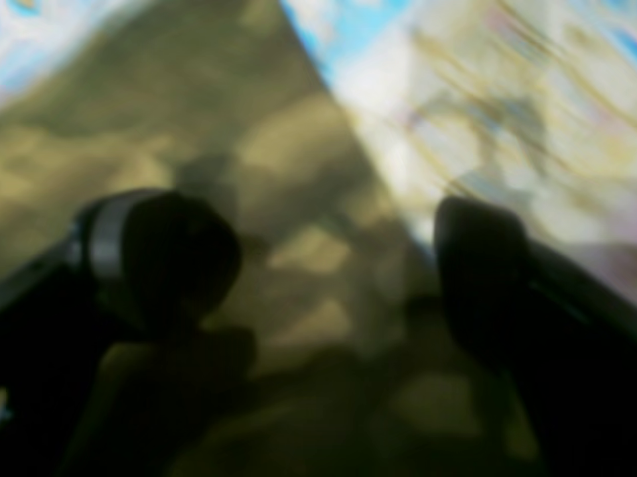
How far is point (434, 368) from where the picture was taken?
Roughly 11.6 cm.
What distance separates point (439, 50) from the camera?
Roughly 12.1 cm.
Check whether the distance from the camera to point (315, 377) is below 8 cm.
Nope.
